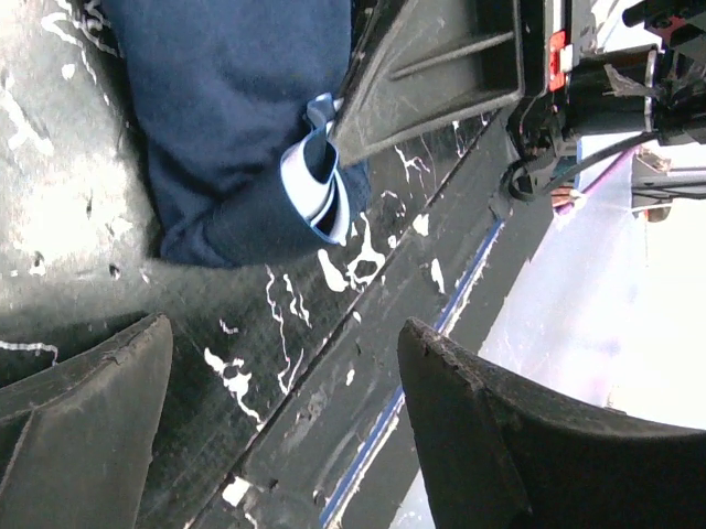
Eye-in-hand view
How much further along its pointing direction must the tool tip go to reach the level of the cloth located at 230,110 in centimeters? Just the number.
5
Does the cloth located at 230,110 lie left or right of the jaws?
left
